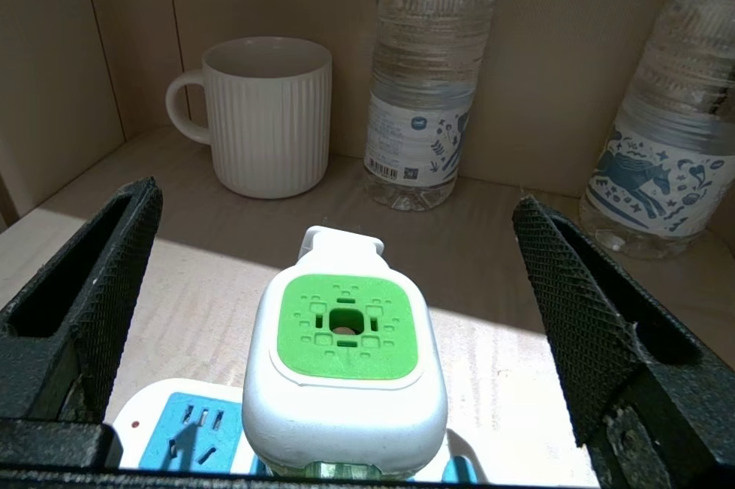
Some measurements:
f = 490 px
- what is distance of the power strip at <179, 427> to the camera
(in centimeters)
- Around 18.5 centimeters.
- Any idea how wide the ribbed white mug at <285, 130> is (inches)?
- The ribbed white mug at <285, 130>: about 4.9 inches.
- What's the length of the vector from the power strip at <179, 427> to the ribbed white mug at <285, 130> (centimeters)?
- Roughly 20.6 centimeters in a straight line.
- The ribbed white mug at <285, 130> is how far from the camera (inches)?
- Around 13.0 inches.
